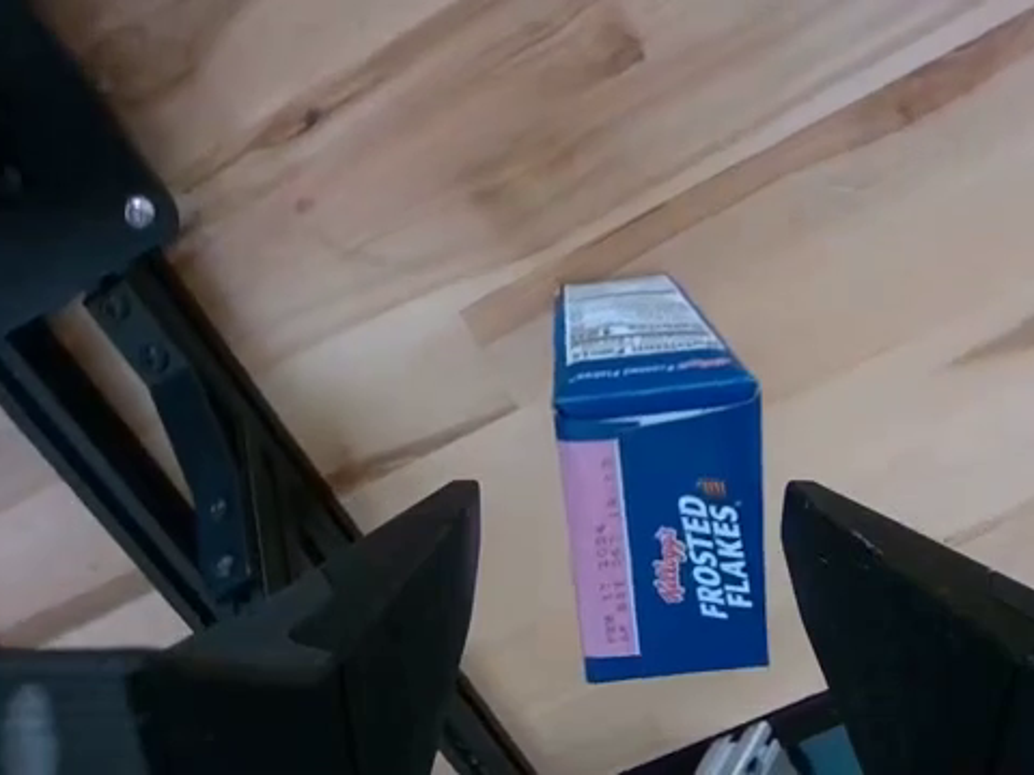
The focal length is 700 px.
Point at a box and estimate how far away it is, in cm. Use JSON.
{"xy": [655, 390], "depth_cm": 14.0}
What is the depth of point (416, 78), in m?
0.230
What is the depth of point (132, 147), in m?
0.220
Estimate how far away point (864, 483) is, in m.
0.288
